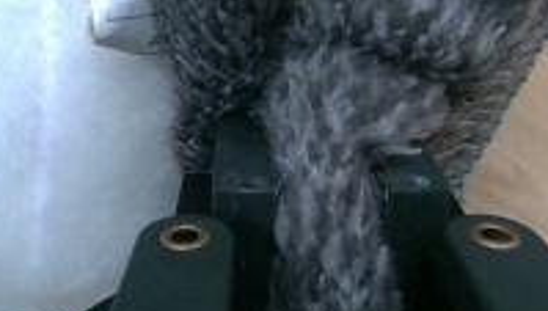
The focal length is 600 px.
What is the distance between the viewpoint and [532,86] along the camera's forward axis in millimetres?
208

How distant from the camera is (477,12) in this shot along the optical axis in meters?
0.081

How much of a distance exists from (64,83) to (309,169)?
0.166ft

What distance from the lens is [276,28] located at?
0.285ft

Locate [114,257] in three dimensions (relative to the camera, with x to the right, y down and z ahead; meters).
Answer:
(-0.032, 0.020, 0.119)

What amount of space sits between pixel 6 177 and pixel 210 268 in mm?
79

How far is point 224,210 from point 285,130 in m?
0.014

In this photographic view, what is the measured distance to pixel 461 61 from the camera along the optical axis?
0.276 ft

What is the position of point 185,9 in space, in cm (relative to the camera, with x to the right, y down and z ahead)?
(-1.3, -2.1, 8.4)

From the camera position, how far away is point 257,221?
79mm

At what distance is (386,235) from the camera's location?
78 millimetres

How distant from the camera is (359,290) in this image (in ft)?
0.246

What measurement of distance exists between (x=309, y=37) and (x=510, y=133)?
0.137 metres

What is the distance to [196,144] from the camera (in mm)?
103

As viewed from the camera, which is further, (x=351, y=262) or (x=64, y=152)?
(x=64, y=152)

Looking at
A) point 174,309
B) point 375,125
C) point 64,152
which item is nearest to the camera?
point 174,309

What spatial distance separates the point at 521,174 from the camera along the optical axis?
0.638ft

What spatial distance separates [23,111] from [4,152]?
10 mm

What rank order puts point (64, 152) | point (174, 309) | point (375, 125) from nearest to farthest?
point (174, 309)
point (375, 125)
point (64, 152)

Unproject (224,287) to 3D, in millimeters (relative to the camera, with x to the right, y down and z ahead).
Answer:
(-5, 14, 65)

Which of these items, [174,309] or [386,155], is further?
[386,155]

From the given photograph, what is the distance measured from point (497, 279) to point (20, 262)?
88 millimetres
